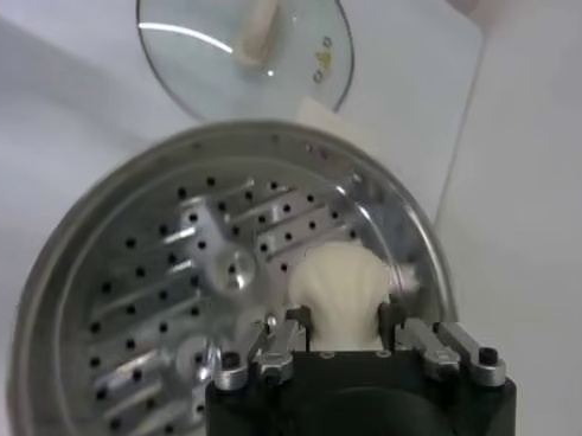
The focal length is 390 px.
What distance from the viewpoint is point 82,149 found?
17.77 inches

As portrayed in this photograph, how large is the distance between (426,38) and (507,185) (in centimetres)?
29.2

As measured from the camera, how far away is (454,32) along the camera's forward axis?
641 millimetres

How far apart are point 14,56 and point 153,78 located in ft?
0.449

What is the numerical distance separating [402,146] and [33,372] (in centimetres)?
50.1

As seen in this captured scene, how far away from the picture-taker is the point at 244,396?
0.451 feet

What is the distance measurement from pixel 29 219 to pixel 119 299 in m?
0.195

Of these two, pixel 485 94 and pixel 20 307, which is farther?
pixel 485 94

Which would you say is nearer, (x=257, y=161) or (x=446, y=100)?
(x=257, y=161)

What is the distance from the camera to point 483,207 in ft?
1.662

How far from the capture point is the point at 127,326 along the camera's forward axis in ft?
0.987

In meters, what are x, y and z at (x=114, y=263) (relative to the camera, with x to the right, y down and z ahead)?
(-0.131, 0.034, 0.303)

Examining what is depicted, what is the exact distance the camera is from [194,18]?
0.512m

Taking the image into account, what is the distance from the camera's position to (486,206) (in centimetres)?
50.3

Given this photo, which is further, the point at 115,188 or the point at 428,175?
the point at 428,175

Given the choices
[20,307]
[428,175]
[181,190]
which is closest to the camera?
[20,307]

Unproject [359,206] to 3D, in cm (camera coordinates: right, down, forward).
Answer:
(6.5, -1.0, 36.3)

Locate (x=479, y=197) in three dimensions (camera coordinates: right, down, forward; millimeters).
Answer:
(263, -29, 522)

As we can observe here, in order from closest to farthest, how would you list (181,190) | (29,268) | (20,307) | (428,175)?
(20,307), (181,190), (29,268), (428,175)

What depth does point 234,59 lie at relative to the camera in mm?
518

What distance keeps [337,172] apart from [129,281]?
0.618 feet

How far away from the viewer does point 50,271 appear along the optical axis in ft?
0.763

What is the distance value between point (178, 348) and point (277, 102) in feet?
1.122
